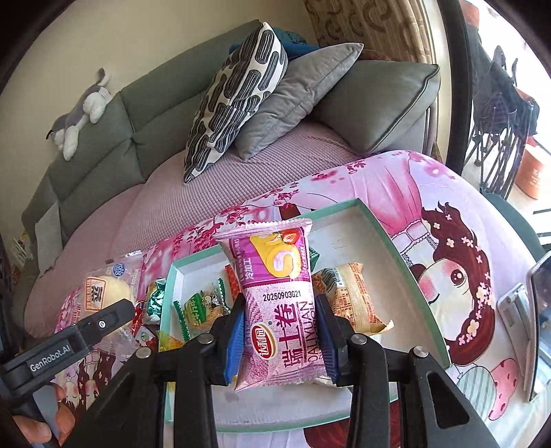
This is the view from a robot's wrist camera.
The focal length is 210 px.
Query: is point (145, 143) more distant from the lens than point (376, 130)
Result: yes
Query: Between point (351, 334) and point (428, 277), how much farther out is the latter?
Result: about 0.111 meters
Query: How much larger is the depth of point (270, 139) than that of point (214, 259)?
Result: about 0.150 meters
